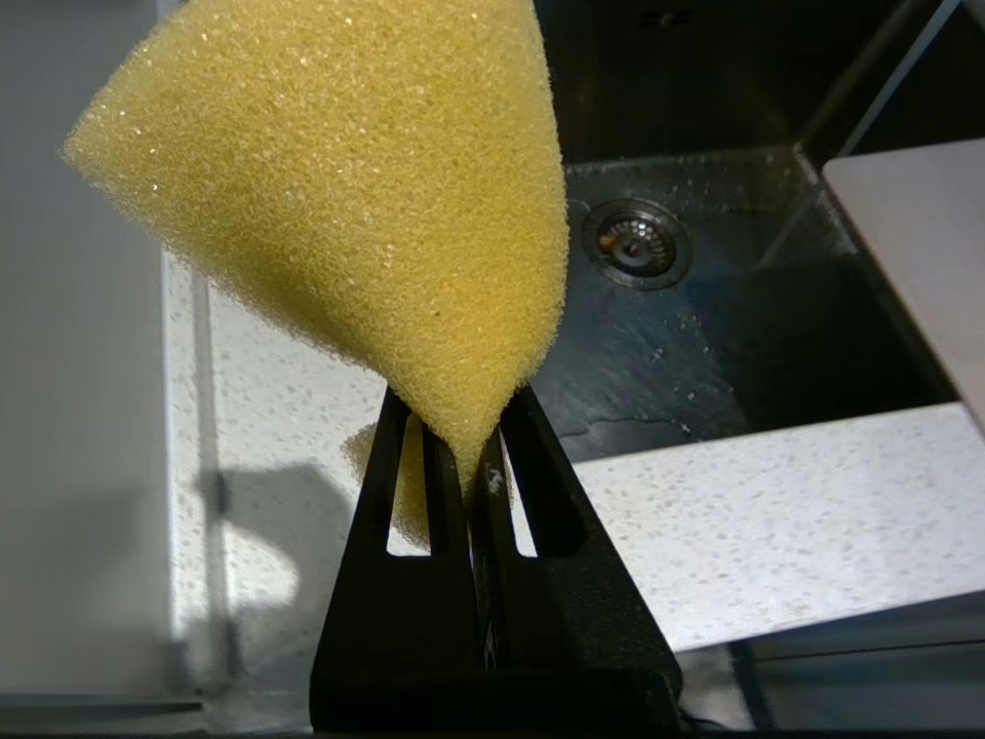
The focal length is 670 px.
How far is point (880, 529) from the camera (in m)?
0.355
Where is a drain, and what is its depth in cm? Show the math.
Location: (633, 234)
Opposite edges: (581, 230), (690, 257)
Size in the image = sqrt((690 - 581)^2 + (257 - 230)^2) = 112 px
Physical size ≈ 11.8 cm
Distance = focal length * physical size / size in the image = 670 * 11.8 / 112 = 70.6 cm
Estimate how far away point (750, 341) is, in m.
0.664
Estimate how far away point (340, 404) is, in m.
0.387
